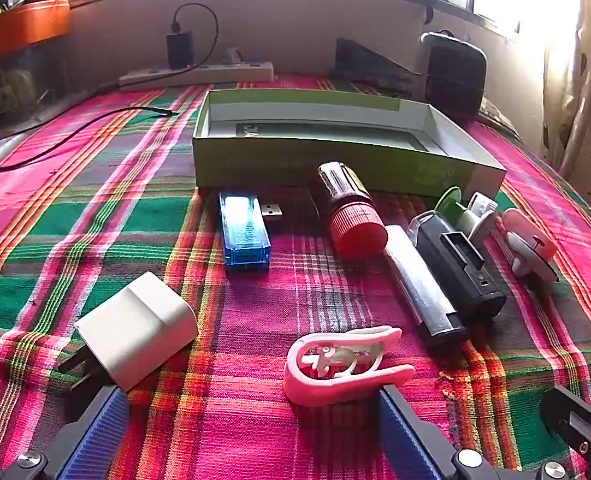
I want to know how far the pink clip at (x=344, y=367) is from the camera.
Measured from the camera, the pink clip at (x=344, y=367) is 4.5 inches away.
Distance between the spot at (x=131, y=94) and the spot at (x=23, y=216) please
Measured in 3D, the distance from the spot at (x=131, y=94) to the spot at (x=23, y=216) is 14.0 inches.
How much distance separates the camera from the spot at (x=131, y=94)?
The spot at (x=131, y=94) is at a depth of 18.4 inches.
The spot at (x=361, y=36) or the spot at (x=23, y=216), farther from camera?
For the spot at (x=361, y=36) versus the spot at (x=23, y=216), the deeper object is the spot at (x=361, y=36).
